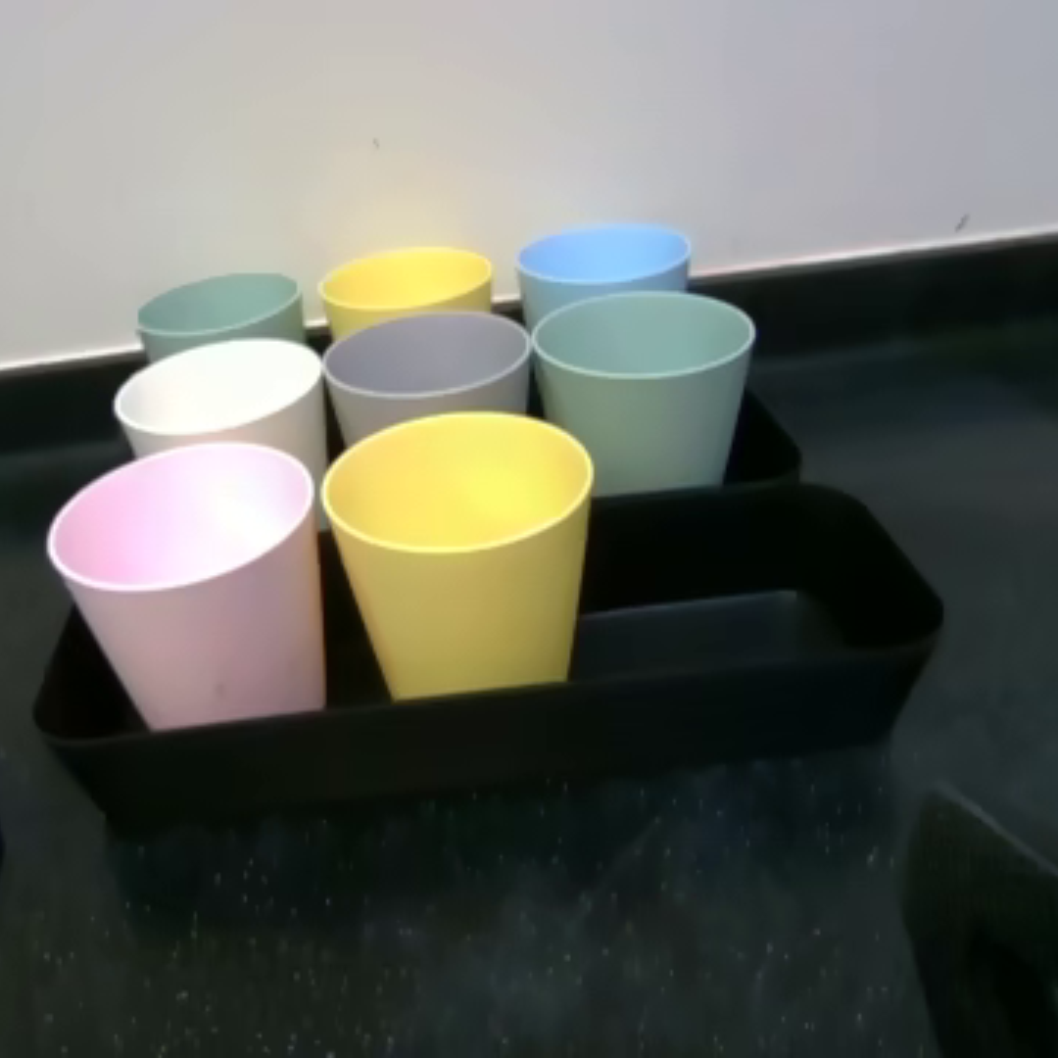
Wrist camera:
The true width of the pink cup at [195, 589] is 7 centimetres.
